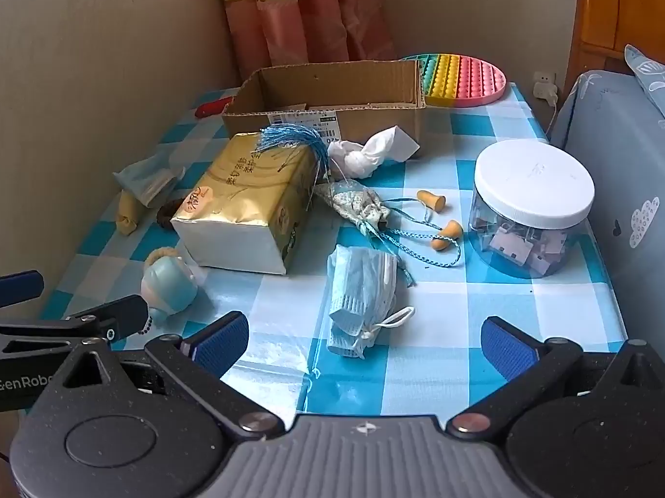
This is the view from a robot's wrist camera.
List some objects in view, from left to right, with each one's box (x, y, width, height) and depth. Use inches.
- blue face mask: [114, 151, 71, 56]; 13.7 in
- light blue round toy: [140, 248, 58, 75]; 9.7 in
- cardboard box: [171, 133, 145, 141]; 10.3 in
- cardboard box: [222, 61, 203, 84]; 18.8 in
- blue tassel: [256, 123, 73, 48]; 12.6 in
- crumpled white tissue: [328, 126, 91, 53]; 14.0 in
- blue face mask: [328, 245, 85, 113]; 9.6 in
- colorful pop-it toy: [406, 54, 100, 53]; 20.4 in
- clear jar with white lid: [467, 140, 127, 139]; 9.3 in

